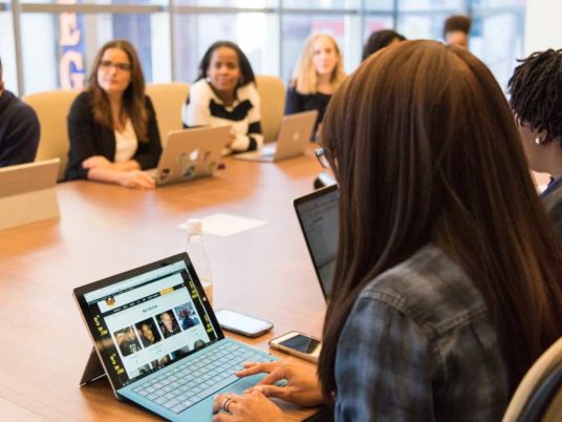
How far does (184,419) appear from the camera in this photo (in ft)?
4.41

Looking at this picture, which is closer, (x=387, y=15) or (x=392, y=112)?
(x=392, y=112)

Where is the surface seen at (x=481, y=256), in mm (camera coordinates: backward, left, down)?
(-1059, -256, 58)

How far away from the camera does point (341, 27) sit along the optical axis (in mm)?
8093

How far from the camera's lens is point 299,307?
1914 mm

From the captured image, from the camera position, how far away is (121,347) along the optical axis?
4.80ft

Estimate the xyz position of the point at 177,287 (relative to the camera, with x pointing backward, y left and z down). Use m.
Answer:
(-1.60, 0.20, 0.15)

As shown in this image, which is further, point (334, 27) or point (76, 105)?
point (334, 27)

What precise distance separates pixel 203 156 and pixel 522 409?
2574mm

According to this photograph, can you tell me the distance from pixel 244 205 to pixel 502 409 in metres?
1.94

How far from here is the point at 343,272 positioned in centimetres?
113

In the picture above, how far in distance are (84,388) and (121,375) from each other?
9 cm

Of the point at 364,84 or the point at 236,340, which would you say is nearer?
the point at 364,84

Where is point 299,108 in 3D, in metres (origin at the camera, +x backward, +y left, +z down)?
(-4.93, -0.11, -0.62)

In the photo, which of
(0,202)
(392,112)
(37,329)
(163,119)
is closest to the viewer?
(392,112)

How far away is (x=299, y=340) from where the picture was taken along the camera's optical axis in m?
1.69

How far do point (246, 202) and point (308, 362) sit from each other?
145cm

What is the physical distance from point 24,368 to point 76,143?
2077mm

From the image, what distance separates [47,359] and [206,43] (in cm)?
520

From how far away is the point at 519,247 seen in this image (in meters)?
1.08

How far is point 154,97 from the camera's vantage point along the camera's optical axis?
4.63m

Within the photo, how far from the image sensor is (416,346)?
991mm

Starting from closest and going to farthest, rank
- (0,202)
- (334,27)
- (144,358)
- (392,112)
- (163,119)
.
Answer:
(392,112)
(144,358)
(0,202)
(163,119)
(334,27)
